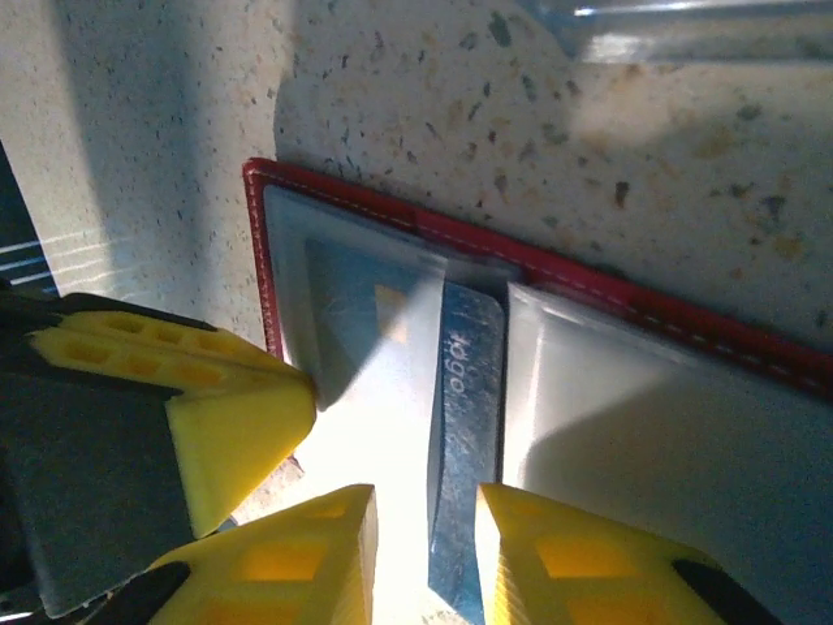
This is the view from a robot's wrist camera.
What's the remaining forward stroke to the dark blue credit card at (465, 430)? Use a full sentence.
Along the tool axis, the dark blue credit card at (465, 430) sits beyond the tool tip by 14 mm.
